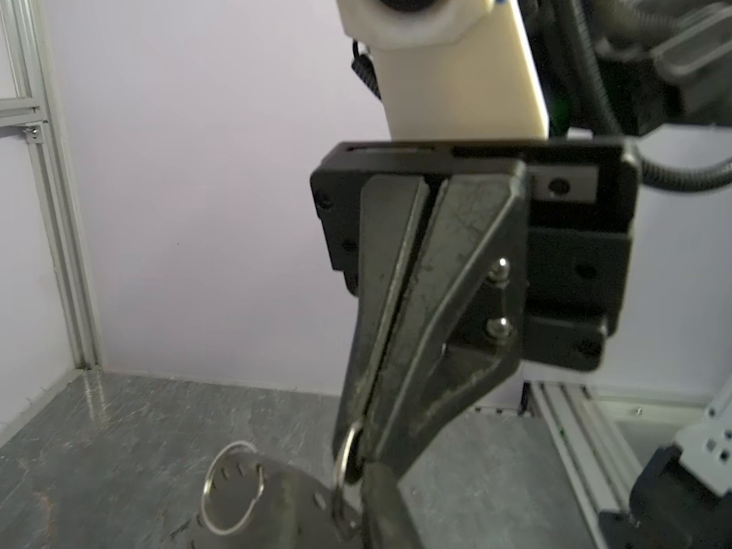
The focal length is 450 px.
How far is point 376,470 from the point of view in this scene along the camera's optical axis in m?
0.094

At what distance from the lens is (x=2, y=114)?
1.734 feet

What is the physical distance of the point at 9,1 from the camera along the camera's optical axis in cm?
53.2

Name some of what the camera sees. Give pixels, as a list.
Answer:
- small wire ring [342,457]

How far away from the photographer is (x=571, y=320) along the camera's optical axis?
5.97 inches

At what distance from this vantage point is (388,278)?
121 millimetres

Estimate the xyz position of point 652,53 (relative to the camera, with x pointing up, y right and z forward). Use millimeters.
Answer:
(85, 116, 193)

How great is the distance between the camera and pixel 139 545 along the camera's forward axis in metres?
0.459

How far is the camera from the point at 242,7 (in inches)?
21.76

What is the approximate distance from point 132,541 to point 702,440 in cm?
51.9

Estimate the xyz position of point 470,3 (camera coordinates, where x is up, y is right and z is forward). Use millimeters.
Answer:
(61, 25, 107)

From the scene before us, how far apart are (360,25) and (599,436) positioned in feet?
2.145

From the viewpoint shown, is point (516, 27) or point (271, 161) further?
point (271, 161)

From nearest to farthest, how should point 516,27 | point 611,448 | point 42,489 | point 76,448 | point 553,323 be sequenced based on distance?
1. point 516,27
2. point 553,323
3. point 42,489
4. point 76,448
5. point 611,448

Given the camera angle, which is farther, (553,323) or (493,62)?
(553,323)

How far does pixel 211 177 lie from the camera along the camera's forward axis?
0.635 meters

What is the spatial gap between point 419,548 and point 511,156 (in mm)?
109

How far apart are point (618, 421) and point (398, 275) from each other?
2.211ft
